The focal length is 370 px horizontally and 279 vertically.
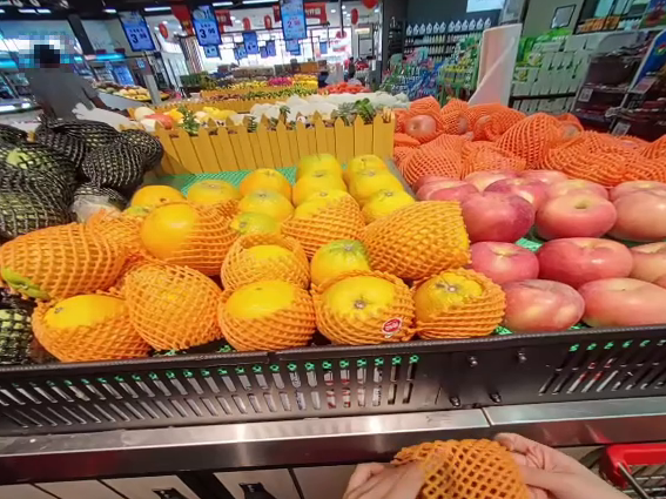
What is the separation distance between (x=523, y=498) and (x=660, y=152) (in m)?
0.777

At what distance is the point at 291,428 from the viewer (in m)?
0.779

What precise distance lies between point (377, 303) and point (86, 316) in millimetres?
247

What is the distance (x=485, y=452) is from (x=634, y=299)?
0.756 ft

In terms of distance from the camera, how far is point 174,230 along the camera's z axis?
365 millimetres

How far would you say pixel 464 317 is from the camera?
0.977ft

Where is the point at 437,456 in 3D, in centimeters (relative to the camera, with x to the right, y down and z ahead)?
(7.7, 19.8, 23.2)

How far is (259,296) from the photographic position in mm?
306

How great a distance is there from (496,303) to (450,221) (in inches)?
3.85

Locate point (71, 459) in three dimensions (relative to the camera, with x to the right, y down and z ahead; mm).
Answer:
(-771, 802, 912)

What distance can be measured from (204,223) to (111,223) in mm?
117

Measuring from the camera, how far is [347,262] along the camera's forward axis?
1.214ft

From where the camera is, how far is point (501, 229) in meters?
0.451

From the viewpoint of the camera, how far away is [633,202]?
1.580ft

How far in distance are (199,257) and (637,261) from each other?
47.7 centimetres

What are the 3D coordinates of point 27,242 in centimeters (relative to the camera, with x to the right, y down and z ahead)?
(-26.5, -0.6, 32.9)

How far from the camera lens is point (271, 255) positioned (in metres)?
0.363

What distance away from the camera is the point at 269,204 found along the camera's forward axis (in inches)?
20.70
